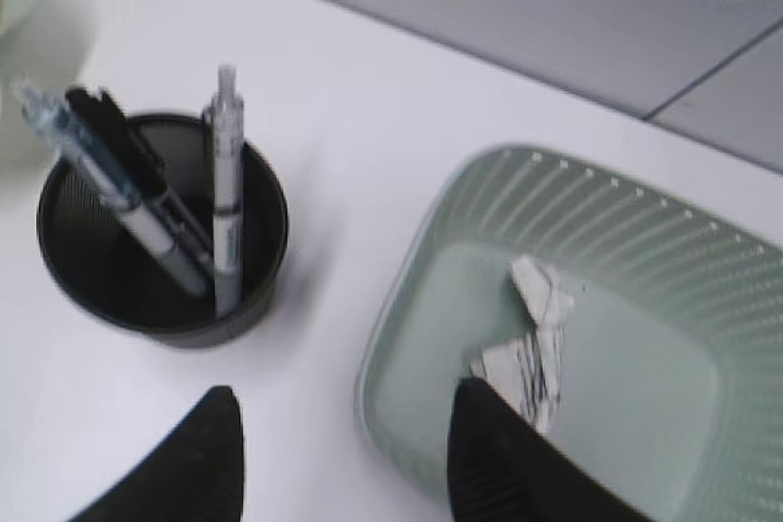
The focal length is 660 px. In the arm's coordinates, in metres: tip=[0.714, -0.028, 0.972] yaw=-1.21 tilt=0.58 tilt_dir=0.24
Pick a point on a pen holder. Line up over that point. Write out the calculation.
Pen holder: at (106, 274)
Going straight down, the gripper lands at: (311, 411)
Error right in the picture ≈ -0.087 m
Error up in the picture ≈ 0.058 m
Picture right, in the arm's axes = (cos(yaw), sin(yaw)) = (cos(-1.21), sin(-1.21)) = (0.353, -0.936)
Picture up, in the arm's axes = (-sin(yaw), cos(yaw)) = (0.936, 0.353)
Move = error right × picture right + error up × picture up = -0.087 × (0.353, -0.936) + 0.058 × (0.936, 0.353) = (0.024, 0.102) m
Goal = tip + move = (0.714, -0.028) + (0.024, 0.102) = (0.738, 0.074) m
Distance to move = √(0.024² + 0.102²) = 0.105 m
Lined up already (within 0.02 m)? 0.105 ≥ 0.02, so no
